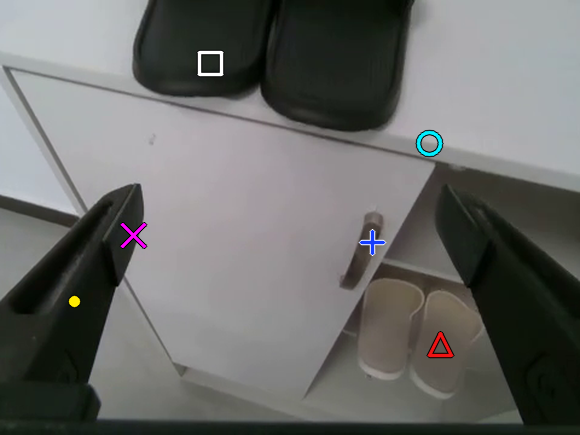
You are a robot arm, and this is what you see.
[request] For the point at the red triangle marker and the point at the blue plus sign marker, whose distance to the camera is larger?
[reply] point at the red triangle marker
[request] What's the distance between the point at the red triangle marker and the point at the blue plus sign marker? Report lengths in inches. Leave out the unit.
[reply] 17.1
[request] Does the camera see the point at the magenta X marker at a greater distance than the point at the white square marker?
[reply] No
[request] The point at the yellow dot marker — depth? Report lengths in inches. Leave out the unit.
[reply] 3.2
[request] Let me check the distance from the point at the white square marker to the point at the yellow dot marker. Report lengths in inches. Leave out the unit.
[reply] 7.1
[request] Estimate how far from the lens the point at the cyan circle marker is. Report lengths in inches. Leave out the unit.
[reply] 9.1
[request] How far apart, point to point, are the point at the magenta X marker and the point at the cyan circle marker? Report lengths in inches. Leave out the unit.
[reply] 7.0
